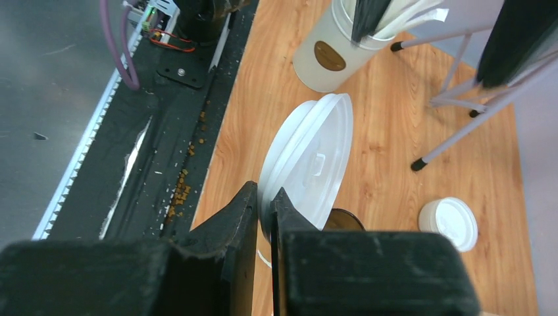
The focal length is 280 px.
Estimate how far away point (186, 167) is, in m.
0.40
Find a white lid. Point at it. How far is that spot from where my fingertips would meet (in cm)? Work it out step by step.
Where the fingertips would meet: pixel (264, 190), depth ≈ 14.9 cm
White lid: pixel (456, 222), depth ≈ 48.2 cm
Forward = object depth − fingertip depth = 48.2 − 14.9 = 33.3 cm
Right of the fingertips ≈ 31.6 cm
Down from the fingertips ≈ 9.5 cm
Straight-line distance = √(forward² + right² + down²) = √(33.3² + 31.6² + 9.5²) = 46.9 cm
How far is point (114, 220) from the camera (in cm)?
34.6
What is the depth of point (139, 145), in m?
0.38
